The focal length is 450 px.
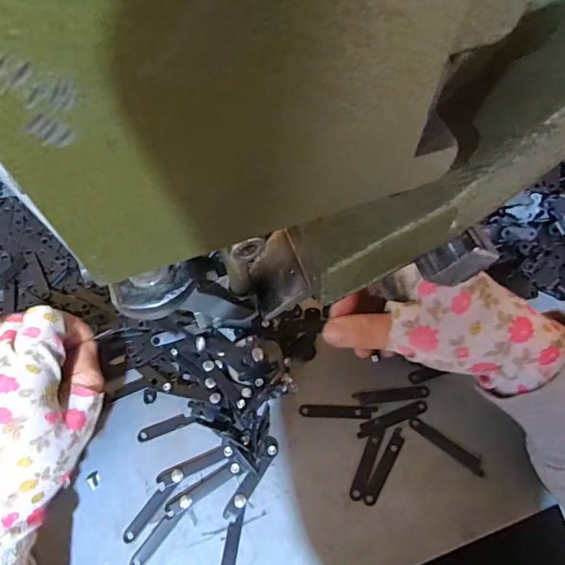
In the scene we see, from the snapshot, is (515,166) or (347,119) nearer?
(347,119)

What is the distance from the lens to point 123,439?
308 mm

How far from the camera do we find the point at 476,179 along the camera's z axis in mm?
126

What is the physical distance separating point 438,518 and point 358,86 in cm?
28.9

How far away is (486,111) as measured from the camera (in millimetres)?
125

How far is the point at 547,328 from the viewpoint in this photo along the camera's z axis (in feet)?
0.81

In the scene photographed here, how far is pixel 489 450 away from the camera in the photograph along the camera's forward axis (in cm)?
30.5

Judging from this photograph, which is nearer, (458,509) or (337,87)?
(337,87)

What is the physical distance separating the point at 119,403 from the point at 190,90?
0.29m

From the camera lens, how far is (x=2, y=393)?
22.1cm

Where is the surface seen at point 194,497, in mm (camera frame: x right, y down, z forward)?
(-58, 141, 289)

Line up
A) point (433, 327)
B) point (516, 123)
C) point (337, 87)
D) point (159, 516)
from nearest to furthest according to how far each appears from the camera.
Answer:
point (337, 87), point (516, 123), point (433, 327), point (159, 516)

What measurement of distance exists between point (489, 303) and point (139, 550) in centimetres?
25.8

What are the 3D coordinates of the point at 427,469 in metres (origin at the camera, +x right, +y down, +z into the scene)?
(0.096, 0.125, 0.300)

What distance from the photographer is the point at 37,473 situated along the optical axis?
22.4 centimetres

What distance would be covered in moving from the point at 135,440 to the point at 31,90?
290mm

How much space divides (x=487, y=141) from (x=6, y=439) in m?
0.24

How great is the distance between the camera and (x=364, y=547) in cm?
27.8

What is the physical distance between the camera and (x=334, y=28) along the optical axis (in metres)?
0.07

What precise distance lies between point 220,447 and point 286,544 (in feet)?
0.24

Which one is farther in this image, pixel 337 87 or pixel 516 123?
pixel 516 123

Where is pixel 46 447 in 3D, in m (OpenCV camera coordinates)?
(-0.123, 0.086, 0.228)

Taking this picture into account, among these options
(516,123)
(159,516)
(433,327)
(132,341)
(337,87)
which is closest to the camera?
(337,87)
